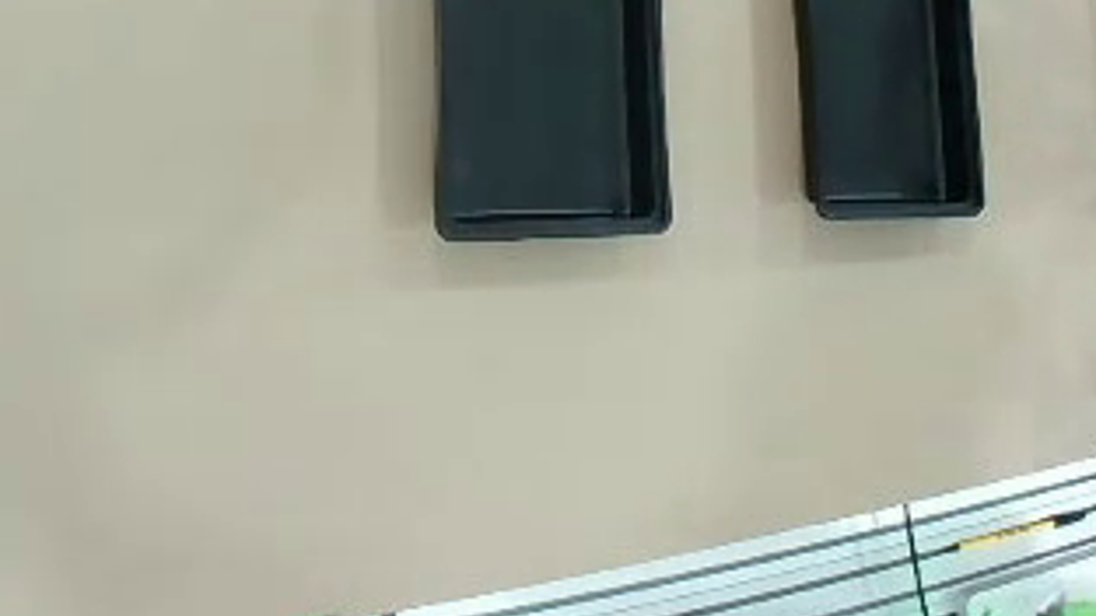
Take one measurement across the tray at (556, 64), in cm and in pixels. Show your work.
Physical span ≈ 12.8 cm
Endpoints: (440, 66), (661, 64)
Apparent span = √((661 - 440)² + (66 - 64)²) = 221 px
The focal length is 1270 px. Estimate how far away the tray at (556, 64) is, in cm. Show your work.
Distance from the camera = focal length · physical span / apparent span = 1270 · 12.8 / 221 = 73.6 cm
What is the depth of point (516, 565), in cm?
69.9
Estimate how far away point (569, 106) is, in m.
0.72
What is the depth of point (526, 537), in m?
0.70
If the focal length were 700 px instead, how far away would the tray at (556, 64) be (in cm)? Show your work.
Distance from the camera = focal length · physical span / apparent span = 700 · 12.8 / 221 = 40.5 cm
